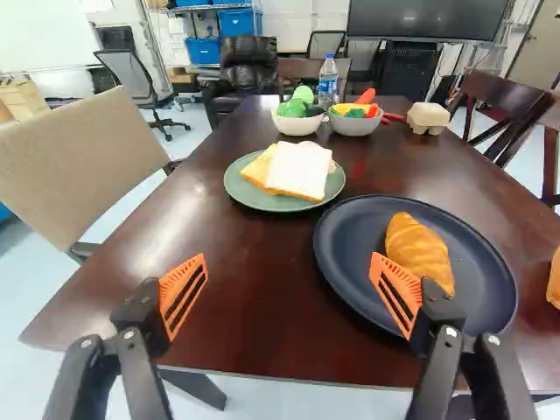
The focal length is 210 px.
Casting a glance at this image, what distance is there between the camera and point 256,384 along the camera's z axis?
762 mm

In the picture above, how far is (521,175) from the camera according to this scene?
6.305 ft

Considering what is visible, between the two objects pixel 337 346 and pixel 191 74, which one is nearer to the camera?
pixel 337 346

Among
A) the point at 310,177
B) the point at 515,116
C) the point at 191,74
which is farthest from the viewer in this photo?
the point at 191,74

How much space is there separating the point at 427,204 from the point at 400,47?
3185mm

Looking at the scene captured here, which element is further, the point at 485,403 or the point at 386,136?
the point at 386,136

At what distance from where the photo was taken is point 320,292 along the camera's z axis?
0.856ft

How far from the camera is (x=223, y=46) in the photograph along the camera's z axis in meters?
2.334

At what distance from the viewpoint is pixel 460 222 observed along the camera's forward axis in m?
0.331

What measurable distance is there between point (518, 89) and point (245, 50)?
8.401 ft

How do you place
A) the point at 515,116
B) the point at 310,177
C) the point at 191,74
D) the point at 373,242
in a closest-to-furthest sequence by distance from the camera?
the point at 373,242, the point at 310,177, the point at 515,116, the point at 191,74

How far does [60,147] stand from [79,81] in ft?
16.821

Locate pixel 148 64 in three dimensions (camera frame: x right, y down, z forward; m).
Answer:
(-2.300, -2.537, 3.349)

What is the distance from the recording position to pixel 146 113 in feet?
10.493

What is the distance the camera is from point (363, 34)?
100.30 inches

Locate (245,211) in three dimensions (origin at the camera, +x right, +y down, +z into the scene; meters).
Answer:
(-0.079, -0.014, 0.383)

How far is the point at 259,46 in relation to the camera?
7.494 ft

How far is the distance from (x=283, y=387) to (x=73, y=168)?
0.927 meters

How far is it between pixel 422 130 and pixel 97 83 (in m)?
5.247

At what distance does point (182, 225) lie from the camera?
0.355 meters

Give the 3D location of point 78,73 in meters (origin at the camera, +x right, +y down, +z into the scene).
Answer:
(-3.736, -2.577, 3.539)

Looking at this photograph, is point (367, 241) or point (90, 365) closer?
point (90, 365)

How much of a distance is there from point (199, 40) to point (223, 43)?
644 millimetres
